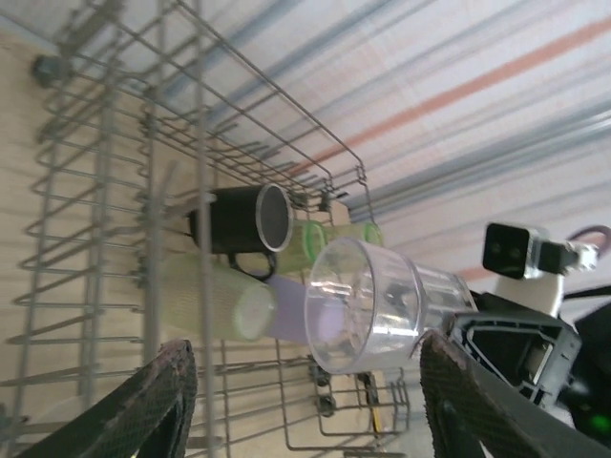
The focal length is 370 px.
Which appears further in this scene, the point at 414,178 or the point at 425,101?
the point at 414,178

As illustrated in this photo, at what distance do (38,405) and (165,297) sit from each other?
0.129m

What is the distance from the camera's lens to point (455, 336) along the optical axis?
0.749ft

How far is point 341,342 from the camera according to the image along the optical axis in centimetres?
24.9

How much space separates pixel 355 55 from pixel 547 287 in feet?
1.365

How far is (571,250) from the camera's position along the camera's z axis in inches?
10.66

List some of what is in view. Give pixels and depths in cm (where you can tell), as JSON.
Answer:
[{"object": "black mug", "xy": [239, 218], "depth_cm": 40.8}, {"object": "olive-green tumbler", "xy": [229, 307], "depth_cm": 33.2}, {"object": "cup", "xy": [368, 305]}]

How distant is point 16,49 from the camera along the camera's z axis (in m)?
0.382

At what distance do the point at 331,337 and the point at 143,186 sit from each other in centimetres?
31.9

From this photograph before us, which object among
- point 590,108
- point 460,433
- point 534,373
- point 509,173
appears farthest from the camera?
point 509,173

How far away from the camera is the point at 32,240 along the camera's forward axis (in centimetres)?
33.9

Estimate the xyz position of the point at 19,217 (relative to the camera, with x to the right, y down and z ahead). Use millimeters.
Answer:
(-257, -9, 336)

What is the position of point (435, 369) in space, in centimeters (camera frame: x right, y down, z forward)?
(2.8, 3.0, 7.9)

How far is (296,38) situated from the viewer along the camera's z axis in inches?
19.73

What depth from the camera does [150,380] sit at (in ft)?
0.234

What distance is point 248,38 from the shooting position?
0.488 meters

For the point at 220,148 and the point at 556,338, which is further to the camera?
the point at 220,148

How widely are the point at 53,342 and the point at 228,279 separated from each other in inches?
6.29
